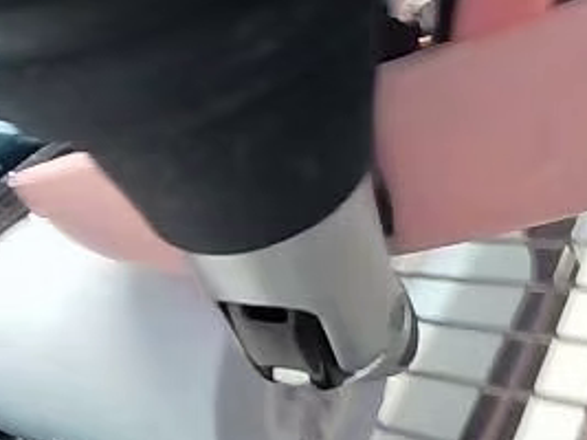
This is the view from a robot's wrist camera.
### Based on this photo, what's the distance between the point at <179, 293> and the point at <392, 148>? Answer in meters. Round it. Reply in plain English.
The point at <179, 293> and the point at <392, 148> are 0.05 meters apart.

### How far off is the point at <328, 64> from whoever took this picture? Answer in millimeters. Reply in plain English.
The estimated depth of the point at <328, 64> from the camera is 67 millimeters.

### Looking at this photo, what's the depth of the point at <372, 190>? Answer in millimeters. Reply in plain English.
From the lens, the point at <372, 190> is about 84 millimeters away.

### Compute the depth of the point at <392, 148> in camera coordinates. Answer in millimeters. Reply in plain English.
The depth of the point at <392, 148> is 90 millimeters.

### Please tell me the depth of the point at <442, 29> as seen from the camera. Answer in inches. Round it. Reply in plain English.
Along the camera's viewing axis, the point at <442, 29> is 3 inches out.

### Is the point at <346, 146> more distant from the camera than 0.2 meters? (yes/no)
No.

